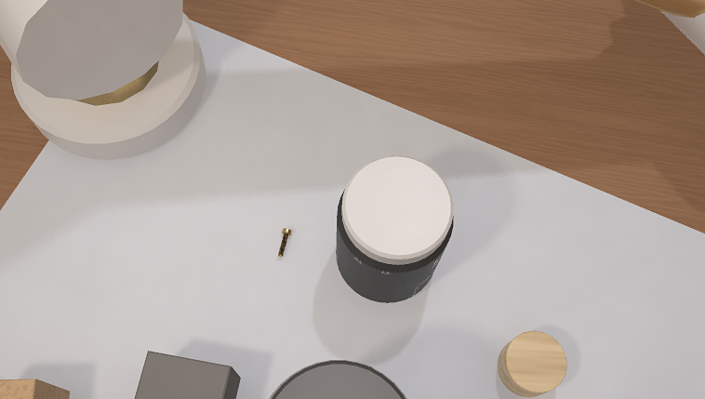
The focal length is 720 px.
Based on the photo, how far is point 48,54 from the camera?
0.42 m

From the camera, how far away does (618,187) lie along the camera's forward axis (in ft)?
1.81

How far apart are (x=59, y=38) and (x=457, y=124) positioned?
296 millimetres

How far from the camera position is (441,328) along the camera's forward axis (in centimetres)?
50.5

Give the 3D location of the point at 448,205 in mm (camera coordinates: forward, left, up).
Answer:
(429, -58, -3)

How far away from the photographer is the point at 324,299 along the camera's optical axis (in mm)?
511

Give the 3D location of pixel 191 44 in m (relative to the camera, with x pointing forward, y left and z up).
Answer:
(0.546, 0.122, 0.118)

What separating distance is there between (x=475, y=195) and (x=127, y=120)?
0.26 meters

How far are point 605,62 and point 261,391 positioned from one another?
14.95 inches

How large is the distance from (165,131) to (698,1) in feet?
1.23

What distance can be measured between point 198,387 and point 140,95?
221 mm

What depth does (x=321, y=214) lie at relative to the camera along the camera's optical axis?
1.755 ft

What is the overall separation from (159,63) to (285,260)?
0.577ft

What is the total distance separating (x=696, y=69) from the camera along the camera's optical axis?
59.3cm

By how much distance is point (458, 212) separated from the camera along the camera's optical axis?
539 mm

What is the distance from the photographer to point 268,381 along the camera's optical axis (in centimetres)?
48.8

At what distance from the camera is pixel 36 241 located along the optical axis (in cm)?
52.1

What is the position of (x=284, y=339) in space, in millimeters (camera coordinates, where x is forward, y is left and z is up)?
(500, 48, -97)
